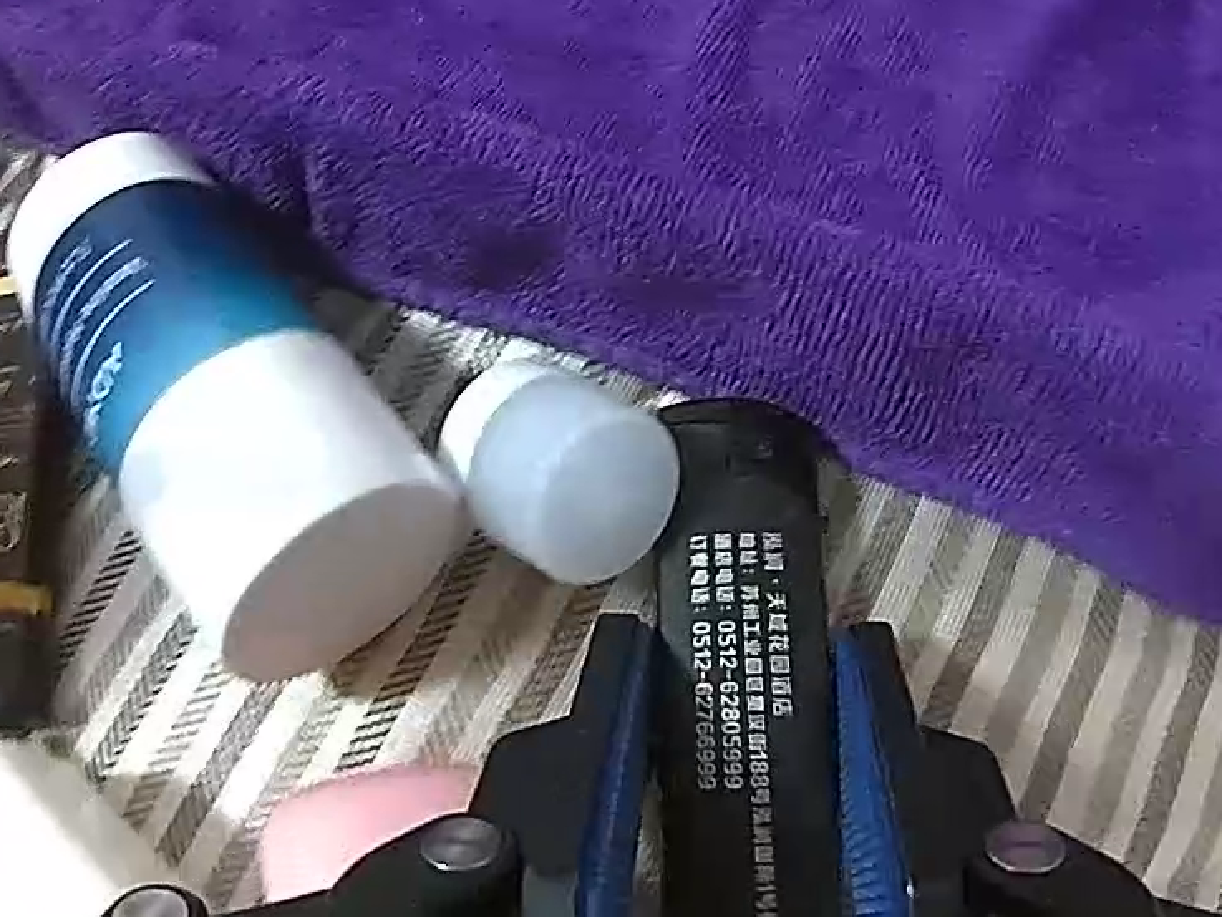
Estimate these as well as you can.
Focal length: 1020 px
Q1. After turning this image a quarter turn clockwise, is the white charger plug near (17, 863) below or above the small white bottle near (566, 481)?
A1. Above

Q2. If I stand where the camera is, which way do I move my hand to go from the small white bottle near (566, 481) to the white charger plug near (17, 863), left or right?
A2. Left

